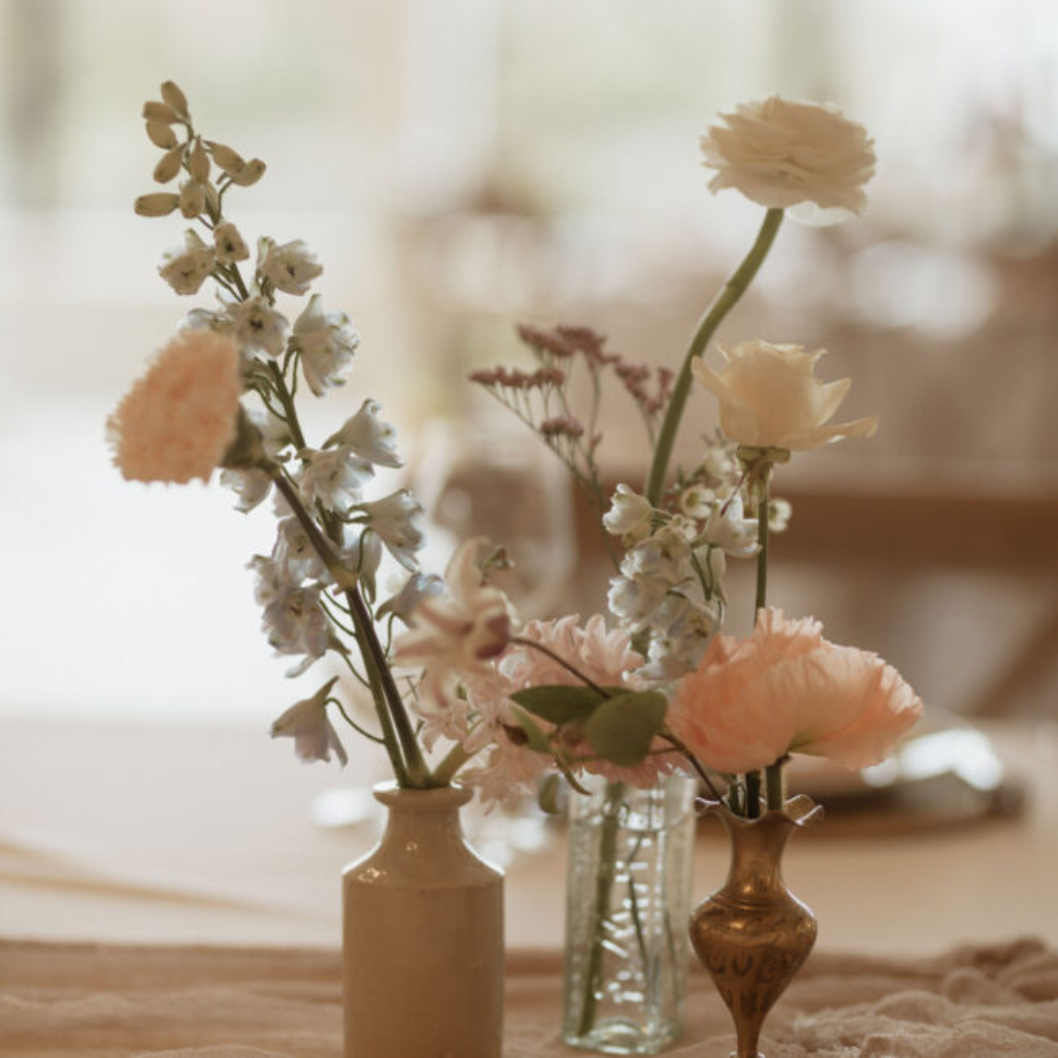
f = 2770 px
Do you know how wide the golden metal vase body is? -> Roughly 5.0cm
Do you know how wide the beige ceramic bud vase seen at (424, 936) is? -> Roughly 6.6cm
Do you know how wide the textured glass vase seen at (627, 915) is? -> Roughly 5.5cm
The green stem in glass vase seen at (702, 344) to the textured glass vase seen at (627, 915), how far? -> Roughly 27.7cm
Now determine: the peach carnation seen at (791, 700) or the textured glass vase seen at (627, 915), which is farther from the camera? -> The textured glass vase
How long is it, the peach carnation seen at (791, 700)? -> Roughly 9.4cm
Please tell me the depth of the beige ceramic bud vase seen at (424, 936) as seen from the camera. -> Roughly 116.0cm
